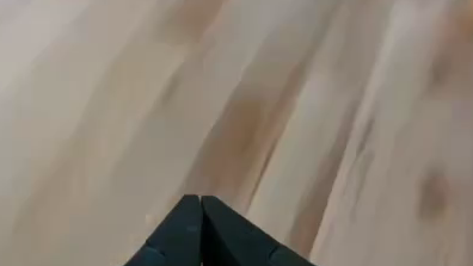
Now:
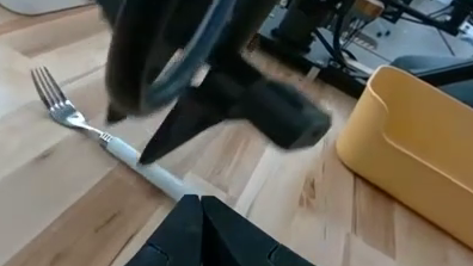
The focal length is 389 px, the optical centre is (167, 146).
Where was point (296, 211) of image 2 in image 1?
[419, 110]
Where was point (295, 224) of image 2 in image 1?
[419, 125]
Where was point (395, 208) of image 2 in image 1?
out of view
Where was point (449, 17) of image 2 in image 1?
out of view
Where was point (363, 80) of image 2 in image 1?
out of view
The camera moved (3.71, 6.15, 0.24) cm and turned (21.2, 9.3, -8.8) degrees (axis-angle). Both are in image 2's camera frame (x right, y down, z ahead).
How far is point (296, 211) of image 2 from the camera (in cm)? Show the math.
Same point in image 1: (419, 110)
Lens distortion: small
With the camera's turn undone = (419, 110) rotated by (-21.2, -9.3, 8.8) degrees = (339, 287)
Parallax in y = 287 - 211 = 76 px
Pixels from centre = 287 - 146 = 141 px
Depth = (focal length * move down - pixels from centre * move ahead) / parallax = (389 * 6.15 - 141 * 0.24) / 76 = (2392.35 - 33.84) / 76 = 2358.51 / 76 = 31.0 cm
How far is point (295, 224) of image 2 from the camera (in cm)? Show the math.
Same point in image 1: (419, 125)
Lens distortion: small
With the camera's turn undone = (419, 125) rotated by (-21.2, -9.3, 8.8) degrees = (339, 303)
Parallax in y = 303 - 224 = 79 px
Pixels from centre = 303 - 146 = 157 px
Depth = (focal length * move down - pixels from centre * move ahead) / parallax = (389 * 6.15 - 157 * 0.24) / 79 = (2392.35 - 37.68) / 79 = 2354.67 / 79 = 29.8 cm
